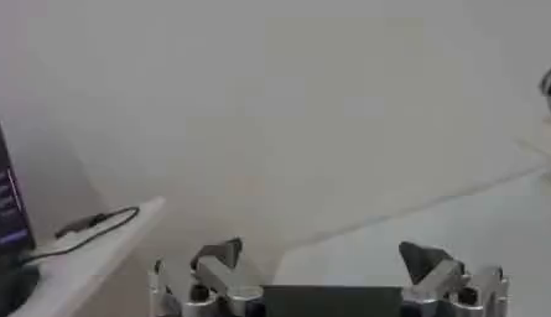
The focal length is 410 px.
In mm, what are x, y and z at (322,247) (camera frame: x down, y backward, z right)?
(166, -771, 90)

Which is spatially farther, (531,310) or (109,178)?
(109,178)

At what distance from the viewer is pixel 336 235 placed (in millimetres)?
785

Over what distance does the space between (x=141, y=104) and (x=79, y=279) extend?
1.225 ft

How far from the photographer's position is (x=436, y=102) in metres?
0.68

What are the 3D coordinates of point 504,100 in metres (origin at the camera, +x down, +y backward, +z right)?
(-0.096, -0.653, 0.382)

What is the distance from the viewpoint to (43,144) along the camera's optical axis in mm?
854

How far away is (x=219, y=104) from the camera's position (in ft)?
2.48

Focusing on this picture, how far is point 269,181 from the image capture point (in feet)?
2.59

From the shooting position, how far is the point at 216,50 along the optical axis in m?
0.72

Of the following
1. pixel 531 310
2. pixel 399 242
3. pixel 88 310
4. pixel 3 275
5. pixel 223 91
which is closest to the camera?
pixel 531 310

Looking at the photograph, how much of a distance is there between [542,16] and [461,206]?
0.33 m

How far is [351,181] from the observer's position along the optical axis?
75.6cm

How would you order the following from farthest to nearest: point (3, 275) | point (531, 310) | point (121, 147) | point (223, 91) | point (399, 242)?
point (121, 147) → point (223, 91) → point (399, 242) → point (3, 275) → point (531, 310)

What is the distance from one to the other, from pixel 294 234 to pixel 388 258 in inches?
8.88

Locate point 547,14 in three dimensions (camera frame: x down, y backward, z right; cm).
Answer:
(-22.3, -59.6, 42.2)

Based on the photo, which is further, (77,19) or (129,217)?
(77,19)

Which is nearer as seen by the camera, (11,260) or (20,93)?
(11,260)

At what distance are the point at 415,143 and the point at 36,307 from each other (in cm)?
59.5

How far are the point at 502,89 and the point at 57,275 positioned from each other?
71.4 cm

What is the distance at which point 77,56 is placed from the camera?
776 millimetres

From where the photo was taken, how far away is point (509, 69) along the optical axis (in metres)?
0.64

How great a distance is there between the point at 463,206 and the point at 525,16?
0.32 meters
